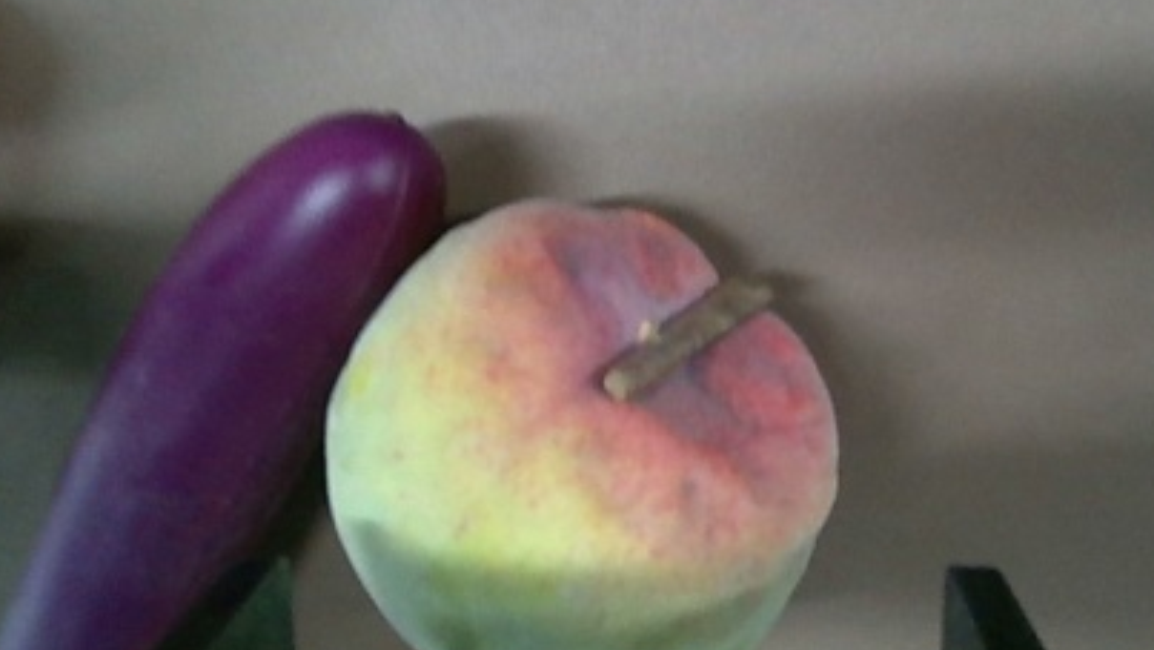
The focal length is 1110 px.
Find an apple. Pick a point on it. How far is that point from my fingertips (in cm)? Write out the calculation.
Where the fingertips would meet: pixel (627, 591), depth: about 16.4 cm
Apple: pixel (582, 548), depth: about 14.4 cm
Ahead = object depth - fingertip depth = 14.4 - 16.4 = -2.0 cm
Right of the fingertips: about -0.4 cm
Down from the fingertips: about -1.3 cm
Straight-line distance = sqrt(ahead^2 + right^2 + down^2) = sqrt((-2.0)^2 + (-0.4)^2 + (-1.3)^2) = 2.4 cm
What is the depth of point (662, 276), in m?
0.173
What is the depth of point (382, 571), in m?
0.152
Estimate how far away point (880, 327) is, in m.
0.205
